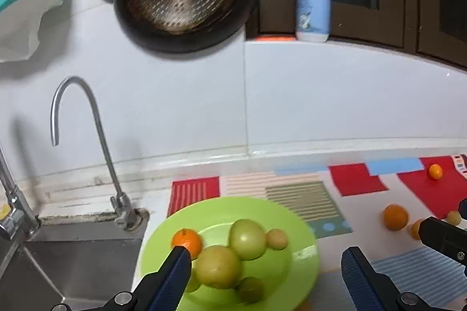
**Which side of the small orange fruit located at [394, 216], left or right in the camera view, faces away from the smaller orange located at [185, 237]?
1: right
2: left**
1: right

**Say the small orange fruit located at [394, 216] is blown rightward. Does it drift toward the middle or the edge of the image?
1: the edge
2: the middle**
1: the edge

